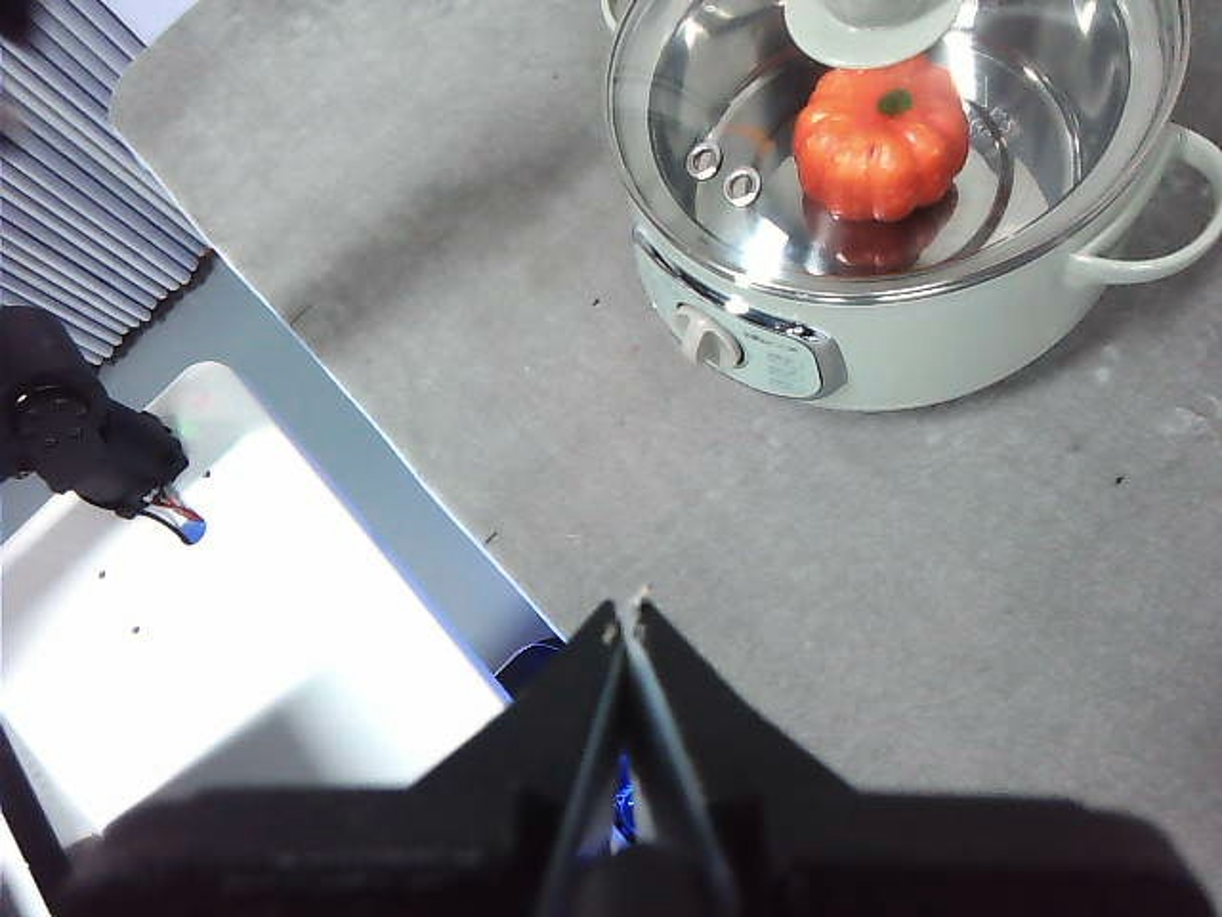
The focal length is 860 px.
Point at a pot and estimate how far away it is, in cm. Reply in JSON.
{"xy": [917, 352], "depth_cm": 37.0}
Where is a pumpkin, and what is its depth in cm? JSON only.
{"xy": [879, 144], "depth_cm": 39.5}
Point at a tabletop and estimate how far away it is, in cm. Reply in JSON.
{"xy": [575, 251], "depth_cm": 54.4}
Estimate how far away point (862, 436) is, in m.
0.459
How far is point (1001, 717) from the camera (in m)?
0.399
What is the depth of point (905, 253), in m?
0.446
